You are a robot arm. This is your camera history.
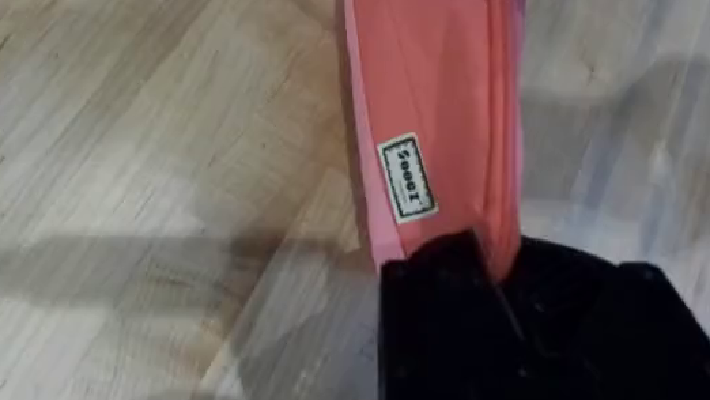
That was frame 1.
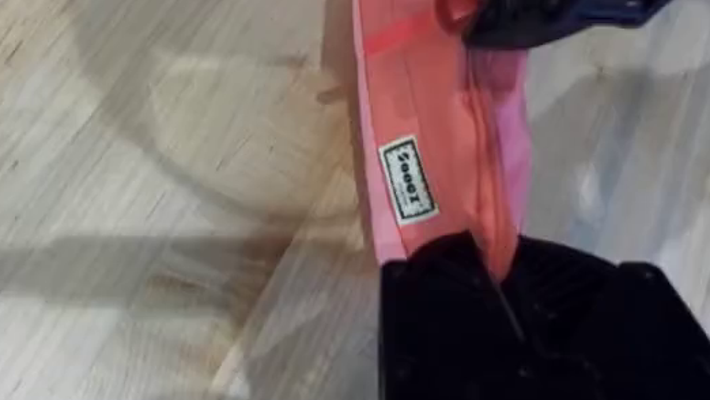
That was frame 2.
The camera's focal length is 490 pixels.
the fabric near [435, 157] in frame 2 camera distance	19.2 centimeters
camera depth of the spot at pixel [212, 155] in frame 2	23.8 centimeters
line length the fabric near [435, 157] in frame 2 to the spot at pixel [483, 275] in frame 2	5.4 centimeters
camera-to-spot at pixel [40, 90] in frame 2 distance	22.2 centimeters
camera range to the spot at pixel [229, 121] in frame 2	24.3 centimeters
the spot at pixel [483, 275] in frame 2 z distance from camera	15.8 centimeters
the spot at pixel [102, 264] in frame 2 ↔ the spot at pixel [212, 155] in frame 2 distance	6.7 centimeters
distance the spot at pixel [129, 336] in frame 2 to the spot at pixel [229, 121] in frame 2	10.6 centimeters
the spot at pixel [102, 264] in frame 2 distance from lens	21.6 centimeters
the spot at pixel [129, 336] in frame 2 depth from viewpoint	21.3 centimeters
